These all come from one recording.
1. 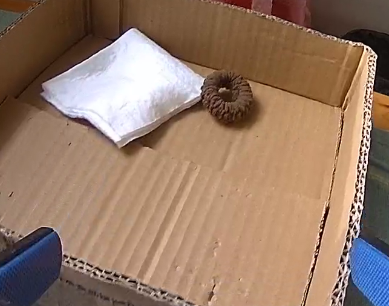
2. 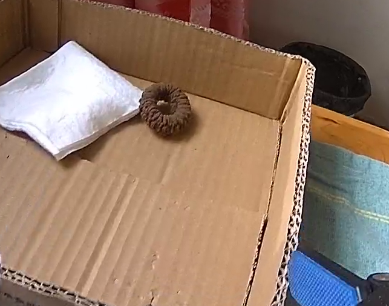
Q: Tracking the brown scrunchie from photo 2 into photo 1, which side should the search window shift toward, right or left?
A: right
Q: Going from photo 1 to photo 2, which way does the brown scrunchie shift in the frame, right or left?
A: left
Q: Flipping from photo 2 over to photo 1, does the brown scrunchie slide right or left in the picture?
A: right
